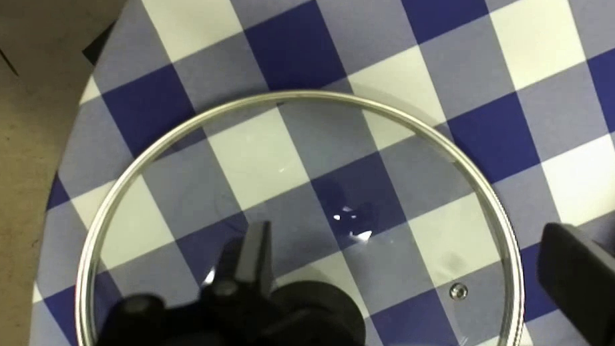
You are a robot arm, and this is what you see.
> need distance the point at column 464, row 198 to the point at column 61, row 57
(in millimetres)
898 mm
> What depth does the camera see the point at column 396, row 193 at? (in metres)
0.271 m
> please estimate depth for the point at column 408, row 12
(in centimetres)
25.5 cm
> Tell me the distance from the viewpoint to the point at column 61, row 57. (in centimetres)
93.9 cm
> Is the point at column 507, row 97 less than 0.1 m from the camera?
no
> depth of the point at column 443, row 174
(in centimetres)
27.0 cm
